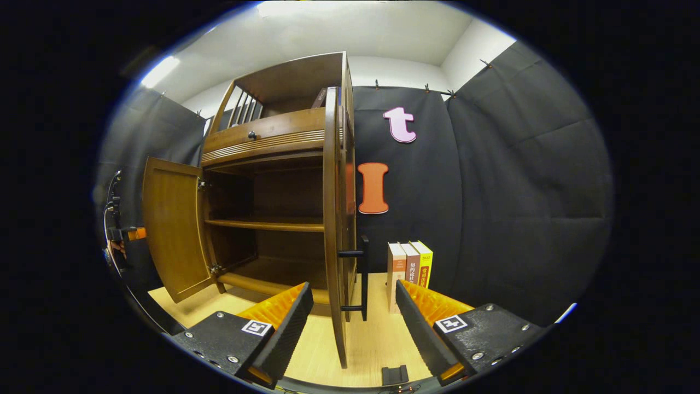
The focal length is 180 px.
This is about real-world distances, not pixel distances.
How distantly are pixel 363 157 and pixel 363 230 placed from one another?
0.493 metres

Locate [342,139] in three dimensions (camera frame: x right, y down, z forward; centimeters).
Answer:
(-2.5, -19.1, 45.1)

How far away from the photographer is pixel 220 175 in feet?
2.075

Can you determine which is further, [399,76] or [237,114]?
[399,76]

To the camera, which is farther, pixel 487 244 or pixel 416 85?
pixel 416 85

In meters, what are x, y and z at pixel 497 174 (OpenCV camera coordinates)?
(0.862, -0.178, 0.756)

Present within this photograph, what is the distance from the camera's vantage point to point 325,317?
0.495m

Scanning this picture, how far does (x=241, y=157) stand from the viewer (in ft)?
1.573

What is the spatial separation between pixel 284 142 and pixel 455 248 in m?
1.132

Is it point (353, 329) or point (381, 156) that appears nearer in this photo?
point (353, 329)

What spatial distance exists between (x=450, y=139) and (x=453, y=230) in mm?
698

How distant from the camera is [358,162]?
1.038 m

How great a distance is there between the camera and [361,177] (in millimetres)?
1035

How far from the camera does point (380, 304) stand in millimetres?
574

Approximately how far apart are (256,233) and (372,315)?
0.796 m

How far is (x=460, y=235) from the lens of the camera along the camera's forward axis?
95.2 cm

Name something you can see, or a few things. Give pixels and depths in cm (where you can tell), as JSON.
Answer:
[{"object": "black handle", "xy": [365, 281]}, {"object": "bare shelf", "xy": [268, 224], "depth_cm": 50.3}, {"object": "wooden shoe cabinet", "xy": [273, 132], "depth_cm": 47.4}]

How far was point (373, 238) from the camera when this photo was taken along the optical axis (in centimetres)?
101.0
